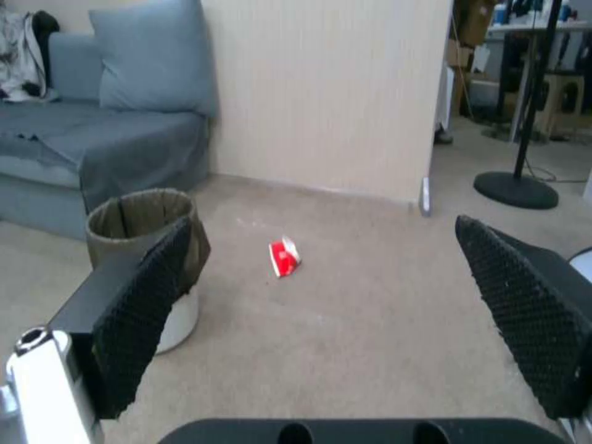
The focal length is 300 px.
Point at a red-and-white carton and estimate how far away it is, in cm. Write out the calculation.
Position in the image: (283, 257)
Edge pixels: (271, 262), (297, 251)
Size in pixels = √((297 - 271)² + (262 - 251)²) = 28 px
True size ≈ 10.1 cm
Distance = focal length · true size / size in pixels = 300 · 10.1 / 28 = 108.2 cm
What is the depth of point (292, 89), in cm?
159.0
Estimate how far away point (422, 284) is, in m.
1.02
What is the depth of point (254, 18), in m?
1.53
